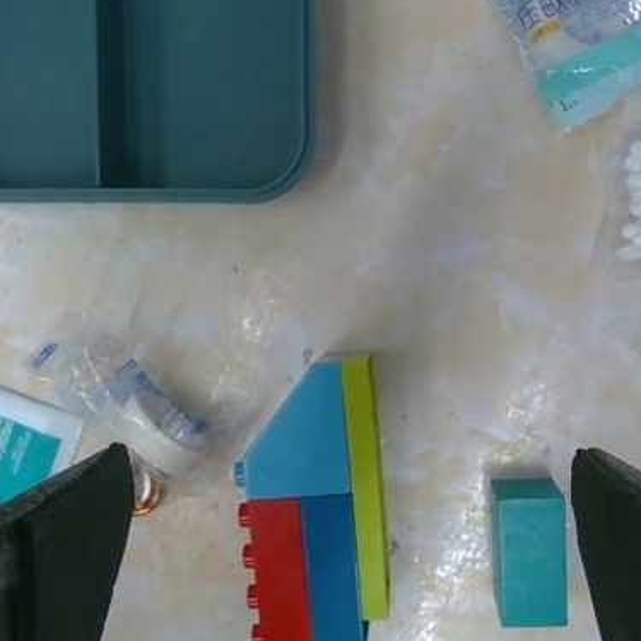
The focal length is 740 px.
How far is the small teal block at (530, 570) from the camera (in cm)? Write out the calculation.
Actual size ≈ 5.5 cm
Edge pixels: (527, 479), (532, 626)
Size in the image = √((532 - 527)² + (626 - 479)²) = 147 px
Distance = focal length × actual size / size in the image = 740 × 5.5 / 147 = 27.7 cm
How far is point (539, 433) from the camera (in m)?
0.291
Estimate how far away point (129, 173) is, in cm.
28.6
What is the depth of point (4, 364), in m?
0.299
